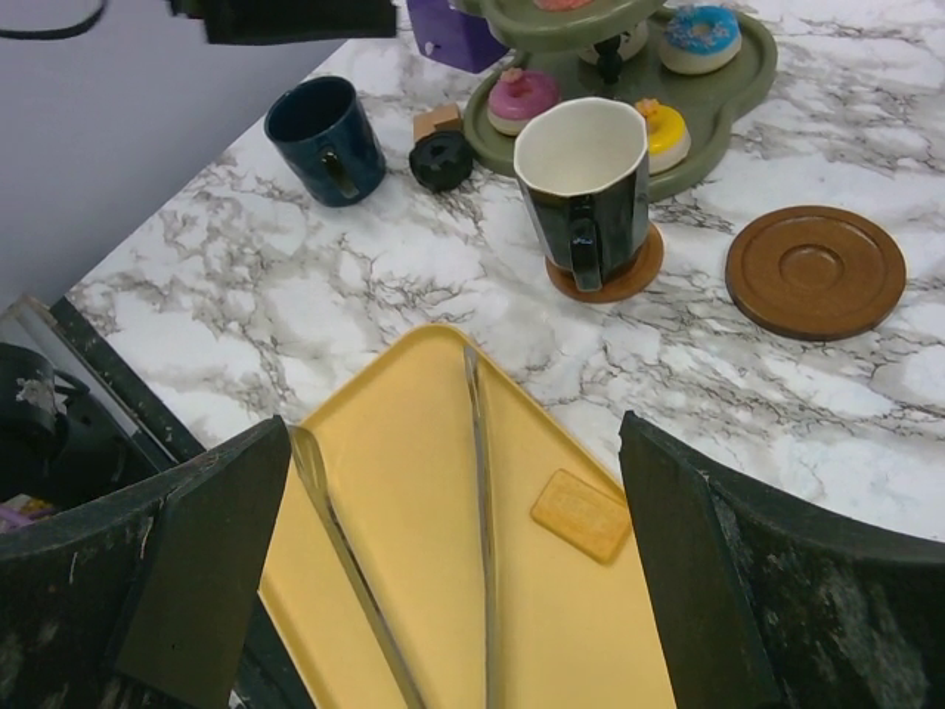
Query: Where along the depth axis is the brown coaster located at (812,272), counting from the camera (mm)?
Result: 396 mm
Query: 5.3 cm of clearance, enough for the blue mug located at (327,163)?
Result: no
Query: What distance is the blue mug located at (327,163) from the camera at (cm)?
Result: 50.7 cm
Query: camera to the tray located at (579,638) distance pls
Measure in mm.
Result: 326 mm
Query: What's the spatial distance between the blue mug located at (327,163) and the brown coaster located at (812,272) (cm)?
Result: 39.6 cm
